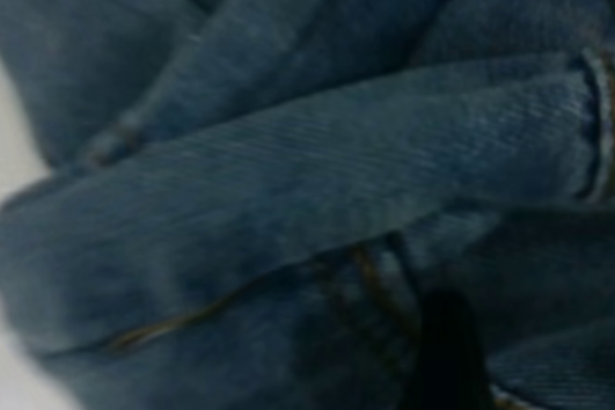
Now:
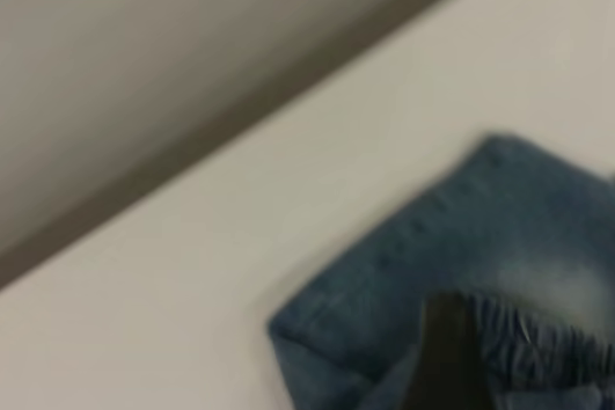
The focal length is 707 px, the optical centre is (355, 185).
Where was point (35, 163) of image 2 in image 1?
out of view
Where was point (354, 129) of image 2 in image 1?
out of view
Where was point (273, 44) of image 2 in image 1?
out of view
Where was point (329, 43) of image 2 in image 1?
out of view
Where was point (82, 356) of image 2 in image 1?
out of view
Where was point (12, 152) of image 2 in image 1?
out of view
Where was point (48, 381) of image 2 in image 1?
out of view
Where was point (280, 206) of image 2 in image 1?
out of view
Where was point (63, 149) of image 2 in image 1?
out of view
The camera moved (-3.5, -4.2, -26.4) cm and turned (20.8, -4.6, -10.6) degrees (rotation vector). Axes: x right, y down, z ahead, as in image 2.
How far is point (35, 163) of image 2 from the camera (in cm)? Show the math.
Match in image 1: out of view, so can't triangulate
Estimated depth ≈ 48.3 cm
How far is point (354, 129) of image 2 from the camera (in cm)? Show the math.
Match in image 1: out of view, so can't triangulate
Estimated depth ≈ 47.5 cm
